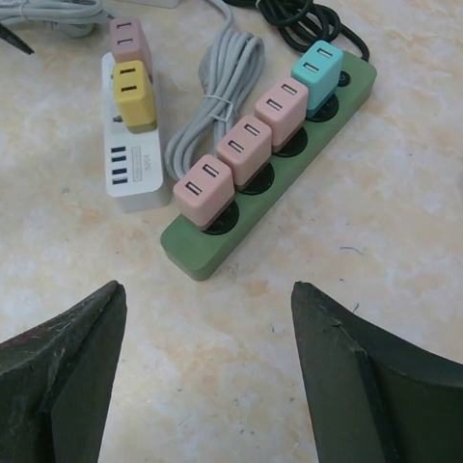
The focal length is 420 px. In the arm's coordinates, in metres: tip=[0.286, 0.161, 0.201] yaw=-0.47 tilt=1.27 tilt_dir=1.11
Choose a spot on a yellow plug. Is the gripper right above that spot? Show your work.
Yellow plug: pixel (132, 84)
Where the gripper would land: (225, 355)
Error right in the image ≈ -0.070 m
Error up in the image ≈ 0.198 m
Image right, in the arm's axes = (cos(yaw), sin(yaw)) = (cos(-0.47), sin(-0.47)) = (0.892, -0.453)
Image up, in the arm's axes = (-sin(yaw), cos(yaw)) = (0.453, 0.892)
Move = error right × image right + error up × image up = -0.070 × (0.892, -0.453) + 0.198 × (0.453, 0.892) = (0.027, 0.208) m
New position = tip + move = (0.286, 0.161) + (0.027, 0.208) = (0.313, 0.369) m
Length of the move = √(0.027² + 0.208²) = 0.210 m
Lined up (within 0.02 m)? 0.210 ≥ 0.02, so no
